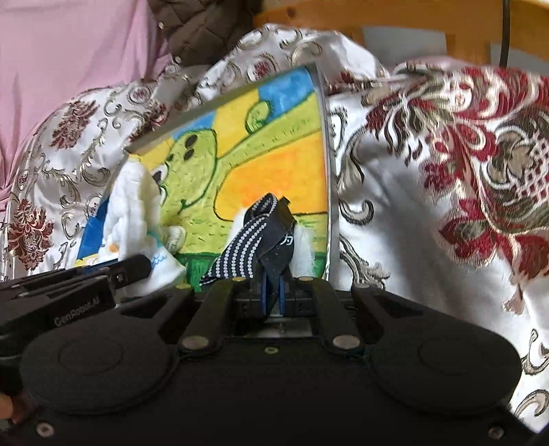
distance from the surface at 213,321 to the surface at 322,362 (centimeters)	3.4
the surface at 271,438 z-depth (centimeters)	3.4
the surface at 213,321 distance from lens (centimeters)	7.1
